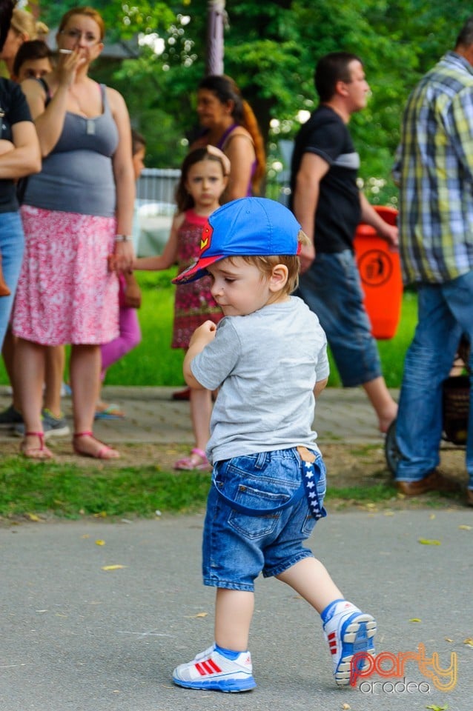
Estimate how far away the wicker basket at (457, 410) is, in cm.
1181.8
